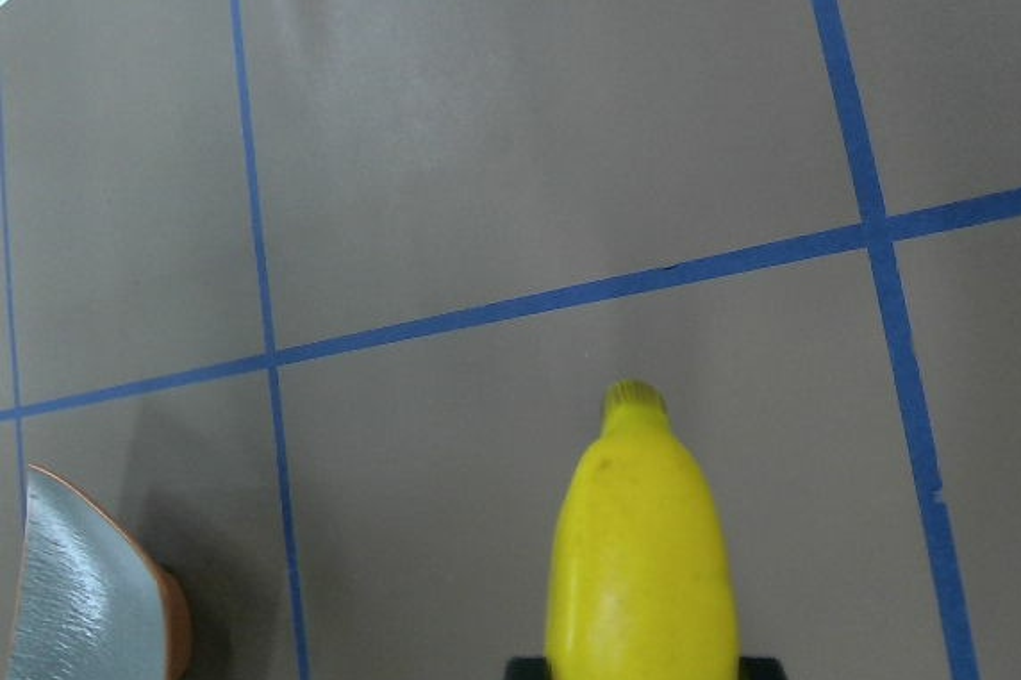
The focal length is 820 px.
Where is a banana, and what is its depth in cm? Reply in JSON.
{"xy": [639, 597], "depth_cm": 14.7}
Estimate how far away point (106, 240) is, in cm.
68.5
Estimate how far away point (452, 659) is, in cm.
45.3
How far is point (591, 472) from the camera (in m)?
0.172
